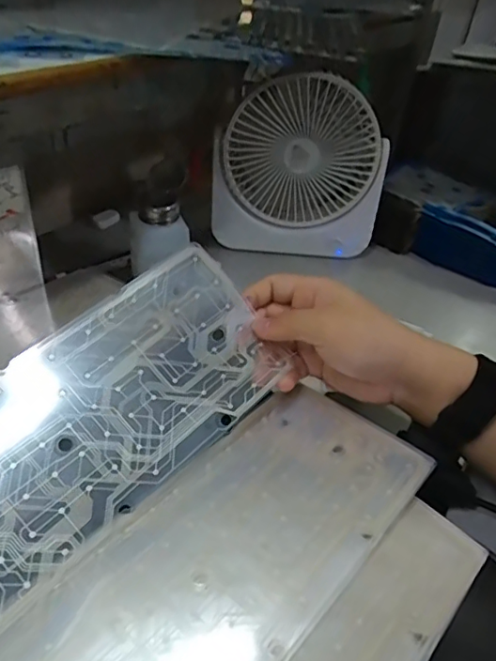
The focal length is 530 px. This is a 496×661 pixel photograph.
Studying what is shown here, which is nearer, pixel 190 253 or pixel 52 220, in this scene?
pixel 190 253

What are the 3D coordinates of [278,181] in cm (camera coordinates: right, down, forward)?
(3.5, -17.0, 60.7)

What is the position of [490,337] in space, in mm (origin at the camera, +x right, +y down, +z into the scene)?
(259, 8, 567)

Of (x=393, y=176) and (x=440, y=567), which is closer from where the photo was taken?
(x=440, y=567)

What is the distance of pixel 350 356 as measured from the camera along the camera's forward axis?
363 mm

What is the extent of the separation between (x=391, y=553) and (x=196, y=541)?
0.116 meters

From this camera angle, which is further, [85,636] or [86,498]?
[86,498]

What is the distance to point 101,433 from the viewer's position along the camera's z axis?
0.331m

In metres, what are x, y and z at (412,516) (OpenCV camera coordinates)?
(0.104, 0.118, 0.336)

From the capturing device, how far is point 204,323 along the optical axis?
38.2 centimetres

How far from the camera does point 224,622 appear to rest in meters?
0.282

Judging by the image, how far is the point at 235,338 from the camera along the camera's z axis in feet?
1.277

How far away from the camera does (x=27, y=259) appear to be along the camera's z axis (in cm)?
46.2

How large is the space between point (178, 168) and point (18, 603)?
1.292 ft

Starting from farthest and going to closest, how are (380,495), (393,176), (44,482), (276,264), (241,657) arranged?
1. (393,176)
2. (276,264)
3. (380,495)
4. (44,482)
5. (241,657)

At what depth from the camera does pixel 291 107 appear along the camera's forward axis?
540 mm

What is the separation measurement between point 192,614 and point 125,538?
57 mm

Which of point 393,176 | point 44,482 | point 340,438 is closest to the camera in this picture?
point 44,482

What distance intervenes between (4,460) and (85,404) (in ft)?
0.184

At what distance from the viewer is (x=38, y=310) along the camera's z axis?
0.456 meters

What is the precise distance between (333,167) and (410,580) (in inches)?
17.11

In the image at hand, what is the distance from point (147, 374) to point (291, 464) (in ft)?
0.376

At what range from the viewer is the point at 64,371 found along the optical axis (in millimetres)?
340
